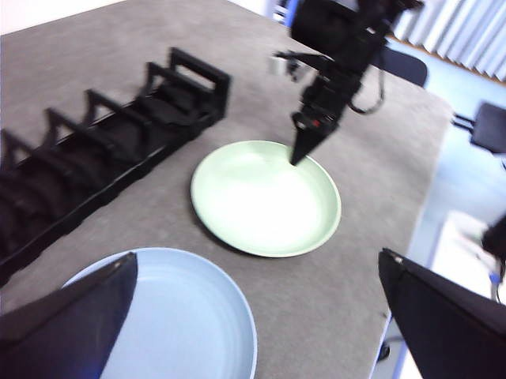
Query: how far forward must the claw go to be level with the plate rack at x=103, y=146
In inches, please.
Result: 11.4 in.
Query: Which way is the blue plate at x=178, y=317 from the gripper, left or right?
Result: Left.
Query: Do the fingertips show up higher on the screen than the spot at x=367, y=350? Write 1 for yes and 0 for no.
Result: 1.
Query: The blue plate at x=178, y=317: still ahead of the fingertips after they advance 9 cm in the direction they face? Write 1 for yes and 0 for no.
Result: 1
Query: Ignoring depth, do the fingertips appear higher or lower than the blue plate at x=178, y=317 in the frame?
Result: Higher.
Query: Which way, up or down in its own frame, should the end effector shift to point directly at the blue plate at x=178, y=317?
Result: Down.
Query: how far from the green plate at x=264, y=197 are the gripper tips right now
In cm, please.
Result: 37.6 cm.
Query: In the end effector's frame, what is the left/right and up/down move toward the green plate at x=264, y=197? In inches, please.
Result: Right: 0.3 in, down: 4.6 in.
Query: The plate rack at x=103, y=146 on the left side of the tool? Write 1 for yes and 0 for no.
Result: 1
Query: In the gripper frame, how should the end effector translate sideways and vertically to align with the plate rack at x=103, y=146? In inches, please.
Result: Left: 7.0 in, down: 1.0 in.
